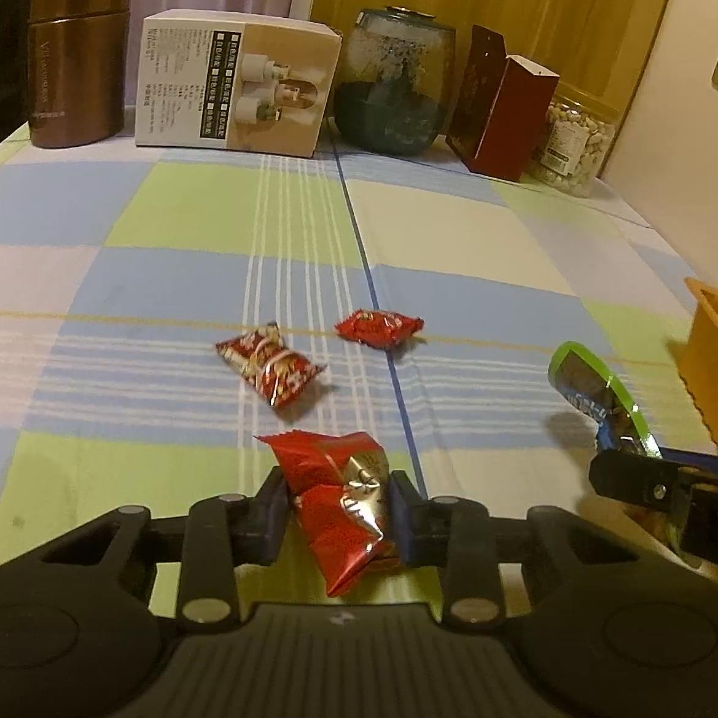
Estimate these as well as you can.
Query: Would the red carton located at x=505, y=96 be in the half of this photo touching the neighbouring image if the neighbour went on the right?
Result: Yes
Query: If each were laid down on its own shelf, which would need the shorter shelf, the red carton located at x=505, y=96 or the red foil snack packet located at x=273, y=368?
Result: The red foil snack packet
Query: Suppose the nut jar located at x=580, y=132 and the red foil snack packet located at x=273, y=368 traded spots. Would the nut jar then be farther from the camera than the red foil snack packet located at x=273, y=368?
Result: No
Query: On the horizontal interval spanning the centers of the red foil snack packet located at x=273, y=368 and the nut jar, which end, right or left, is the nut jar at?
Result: Right
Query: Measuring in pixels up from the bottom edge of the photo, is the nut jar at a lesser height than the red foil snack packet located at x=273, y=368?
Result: No
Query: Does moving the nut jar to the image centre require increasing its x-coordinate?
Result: No
